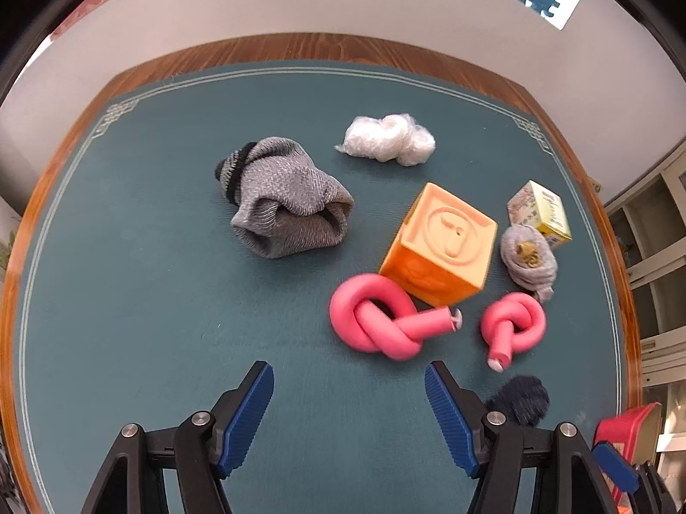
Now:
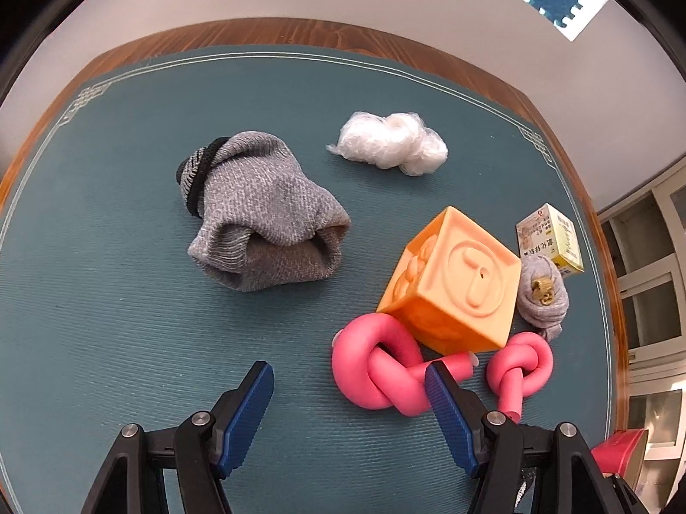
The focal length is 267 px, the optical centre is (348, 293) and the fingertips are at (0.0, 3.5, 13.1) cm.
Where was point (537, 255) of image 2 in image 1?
[523, 225]
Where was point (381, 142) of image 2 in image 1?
[377, 140]
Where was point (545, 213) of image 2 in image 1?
[529, 189]
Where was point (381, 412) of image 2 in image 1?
[375, 355]
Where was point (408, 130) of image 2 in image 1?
[399, 128]
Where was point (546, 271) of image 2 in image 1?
[530, 237]
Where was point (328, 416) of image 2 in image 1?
[334, 357]
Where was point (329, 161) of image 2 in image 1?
[337, 158]
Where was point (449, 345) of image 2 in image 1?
[439, 296]
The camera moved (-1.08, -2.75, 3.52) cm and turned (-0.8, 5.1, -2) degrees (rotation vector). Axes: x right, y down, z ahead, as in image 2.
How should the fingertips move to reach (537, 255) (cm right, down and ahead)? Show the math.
Same point in image 1: (523, 225)
Lens distortion: large, but it mostly cancels out here
Without the rotation = (523, 225) rotated by (0.8, -5.1, 2) degrees = (493, 230)
Parallax in x = 493 − 537 = -44 px
Pixels from centre = 493 − 348 = 145 px
Depth = (focal length × move right − pixels from centre × move ahead) / parallax = (267 × (-1.08) − 145 × 3.52) / (-44) = (-288.36 − 510.4) / (-44) = -798.76 / (-44) = 18.2 cm
Right of the camera ≈ 15.9 cm
Down from the camera ≈ -3.2 cm
Offset = (right, down, depth) − fingertips = (15.9, -3.2, 18.2) − (0.0, 3.5, 13.1) = (15.9, -6.7, 5.1) cm
Would the fingertips close on that exact spot? no
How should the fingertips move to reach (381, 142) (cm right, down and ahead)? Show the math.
Same point in image 1: (377, 140)
Lens distortion: large, but it mostly cancels out here
Without the rotation = (377, 140) rotated by (0.8, -5.1, 2) degrees = (359, 137)
Parallax in x = 359 − 381 = -22 px
Pixels from centre = 359 − 348 = 11 px
Depth = (focal length × move right − pixels from centre × move ahead) / parallax = (267 × (-1.08) − 11 × 3.52) / (-22) = (-288.36 − 38.72) / (-22) = -327.08 / (-22) = 14.9 cm
Right of the camera ≈ 2.1 cm
Down from the camera ≈ -9.6 cm
Offset = (right, down, depth) − fingertips = (2.1, -9.6, 14.9) − (0.0, 3.5, 13.1) = (2.1, -13.1, 1.8) cm
Would the fingertips close on that exact spot? no
